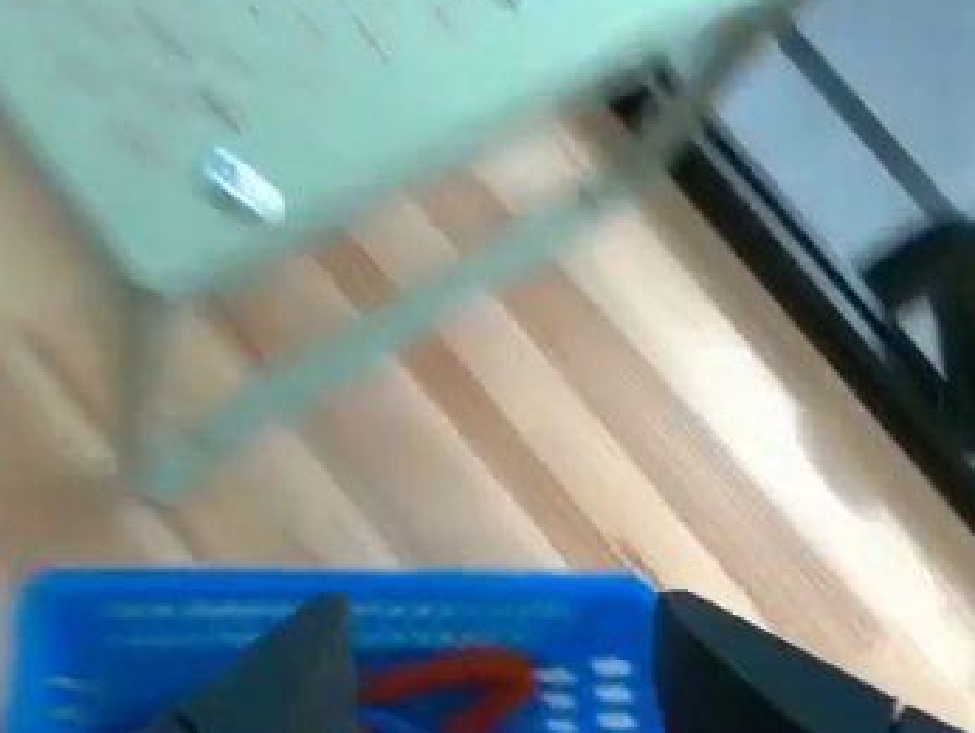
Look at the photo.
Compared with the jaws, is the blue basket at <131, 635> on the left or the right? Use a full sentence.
For alignment with the blue basket at <131, 635>, the direction of travel is left.
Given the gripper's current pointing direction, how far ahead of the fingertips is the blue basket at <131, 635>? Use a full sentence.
The forward distance from the fingertips along the tool axis to the blue basket at <131, 635> is 3.6 inches.
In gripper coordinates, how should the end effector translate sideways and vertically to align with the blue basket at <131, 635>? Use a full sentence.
The alignment correction needed for the blue basket at <131, 635> in the gripper frame is 3.2 inches to the left and 2.2 inches down.
